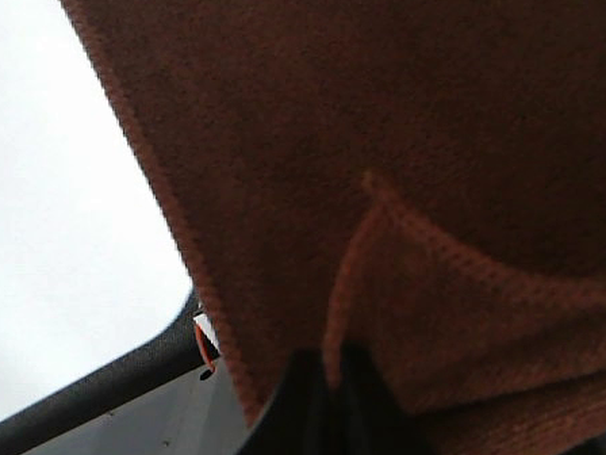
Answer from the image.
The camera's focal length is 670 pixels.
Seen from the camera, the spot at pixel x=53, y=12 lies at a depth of 23.8 cm.
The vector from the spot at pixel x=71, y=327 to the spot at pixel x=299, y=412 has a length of 22.1 cm.
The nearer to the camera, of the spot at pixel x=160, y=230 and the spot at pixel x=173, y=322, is the spot at pixel x=160, y=230.
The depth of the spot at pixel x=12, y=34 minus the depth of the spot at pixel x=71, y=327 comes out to -4.8 cm.
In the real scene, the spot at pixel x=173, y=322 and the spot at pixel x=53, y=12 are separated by 15.1 cm, point to point.
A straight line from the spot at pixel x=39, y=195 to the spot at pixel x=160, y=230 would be 4.8 cm long.
